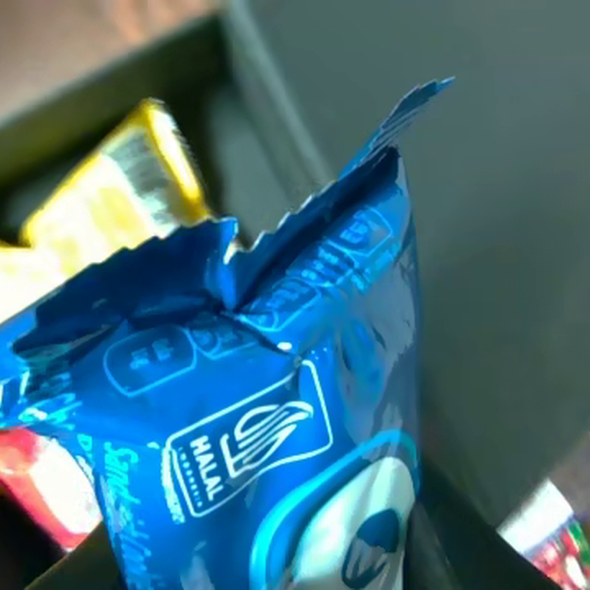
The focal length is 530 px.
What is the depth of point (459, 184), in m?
0.19
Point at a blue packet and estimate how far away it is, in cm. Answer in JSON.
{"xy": [210, 363], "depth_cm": 5.4}
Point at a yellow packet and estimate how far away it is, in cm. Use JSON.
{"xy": [130, 195], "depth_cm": 20.5}
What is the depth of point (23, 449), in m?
0.20
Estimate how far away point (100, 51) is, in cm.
23.4
